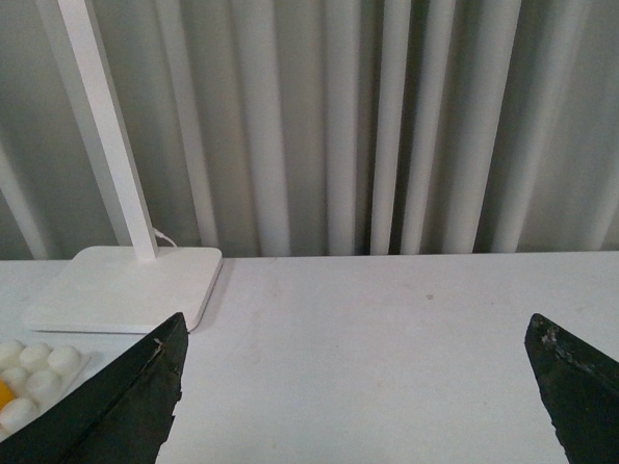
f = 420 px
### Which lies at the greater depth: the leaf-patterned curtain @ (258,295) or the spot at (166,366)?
I don't see the leaf-patterned curtain anywhere in the frame.

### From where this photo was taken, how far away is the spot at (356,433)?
Roughly 36.0 cm from the viewpoint.

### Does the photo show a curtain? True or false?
True.

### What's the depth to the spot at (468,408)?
Around 37.9 cm.

